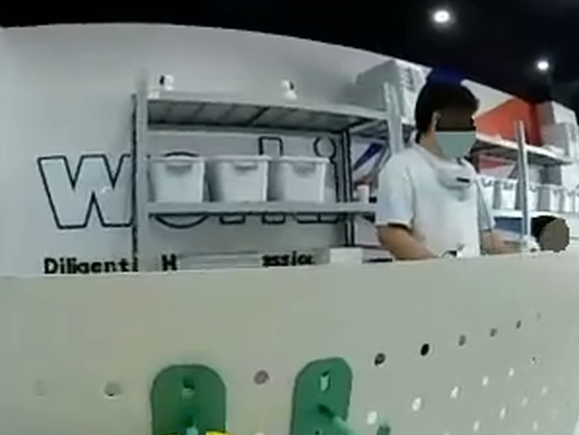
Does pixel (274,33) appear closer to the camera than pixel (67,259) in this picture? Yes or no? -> no
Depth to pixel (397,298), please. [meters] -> 0.16 meters
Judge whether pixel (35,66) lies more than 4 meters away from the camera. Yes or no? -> no
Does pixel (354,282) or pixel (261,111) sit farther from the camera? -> pixel (261,111)
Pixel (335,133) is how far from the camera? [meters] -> 2.97 meters
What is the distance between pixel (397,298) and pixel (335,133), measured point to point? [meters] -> 2.90 meters
